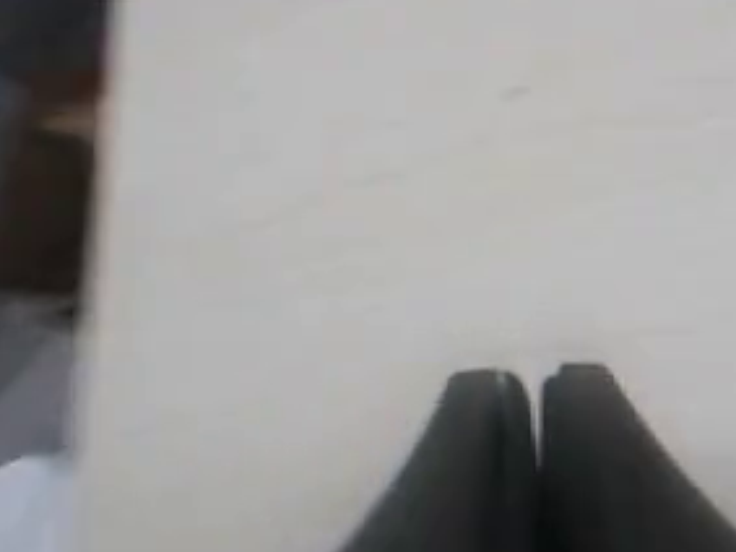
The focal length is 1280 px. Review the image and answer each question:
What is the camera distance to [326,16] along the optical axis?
31.2 centimetres

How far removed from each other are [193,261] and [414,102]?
7.6cm

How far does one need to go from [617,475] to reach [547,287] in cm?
16.0

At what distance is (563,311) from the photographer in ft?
0.814

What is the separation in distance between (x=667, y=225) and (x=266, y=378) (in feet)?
0.352

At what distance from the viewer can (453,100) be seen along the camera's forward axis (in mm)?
278

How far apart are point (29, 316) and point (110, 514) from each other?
50.99 inches

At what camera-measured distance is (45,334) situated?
1552 mm

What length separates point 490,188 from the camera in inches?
10.48

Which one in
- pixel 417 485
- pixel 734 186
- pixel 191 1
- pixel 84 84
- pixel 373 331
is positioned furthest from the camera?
pixel 84 84

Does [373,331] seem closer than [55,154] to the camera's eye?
Yes

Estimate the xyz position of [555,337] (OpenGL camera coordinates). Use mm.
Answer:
(36, -12, -248)

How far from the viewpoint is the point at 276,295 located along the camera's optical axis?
0.998 feet

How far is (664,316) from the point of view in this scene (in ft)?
0.762

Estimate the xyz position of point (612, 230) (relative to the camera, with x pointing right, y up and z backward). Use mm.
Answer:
(47, 9, -244)

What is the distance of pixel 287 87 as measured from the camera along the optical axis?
31.7 centimetres

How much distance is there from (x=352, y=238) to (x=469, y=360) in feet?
0.150

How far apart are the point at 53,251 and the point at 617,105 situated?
1.246 metres

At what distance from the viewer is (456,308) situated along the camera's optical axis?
0.266m

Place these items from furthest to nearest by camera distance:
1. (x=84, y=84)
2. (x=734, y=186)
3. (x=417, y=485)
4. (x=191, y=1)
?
(x=84, y=84) > (x=191, y=1) > (x=734, y=186) > (x=417, y=485)

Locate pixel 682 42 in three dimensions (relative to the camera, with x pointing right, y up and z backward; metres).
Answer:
(0.061, 0.045, -0.240)

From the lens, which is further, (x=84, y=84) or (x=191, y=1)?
(x=84, y=84)
